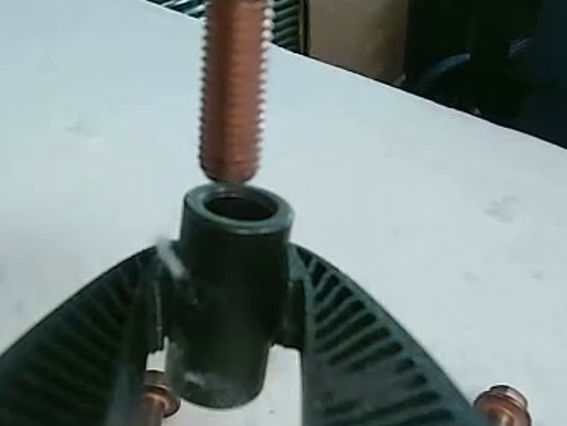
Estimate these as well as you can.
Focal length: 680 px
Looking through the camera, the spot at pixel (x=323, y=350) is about 10.4 cm away.
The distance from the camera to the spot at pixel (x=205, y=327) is 12.2 cm.
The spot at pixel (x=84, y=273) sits 32.0 cm from the camera.
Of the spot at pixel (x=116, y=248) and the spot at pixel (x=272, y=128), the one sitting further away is the spot at pixel (x=272, y=128).
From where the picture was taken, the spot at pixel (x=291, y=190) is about 39.7 cm away.
